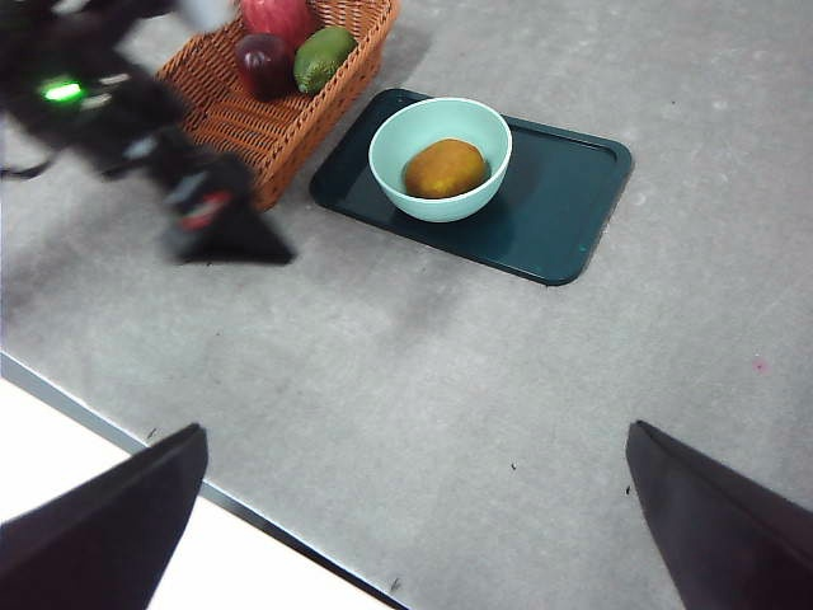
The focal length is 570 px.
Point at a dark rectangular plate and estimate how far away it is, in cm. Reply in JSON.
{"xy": [537, 231], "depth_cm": 48.7}
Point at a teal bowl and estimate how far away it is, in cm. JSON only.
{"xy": [427, 121], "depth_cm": 51.6}
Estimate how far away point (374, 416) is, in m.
0.423
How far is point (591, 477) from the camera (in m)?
0.381
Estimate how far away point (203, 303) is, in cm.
49.9
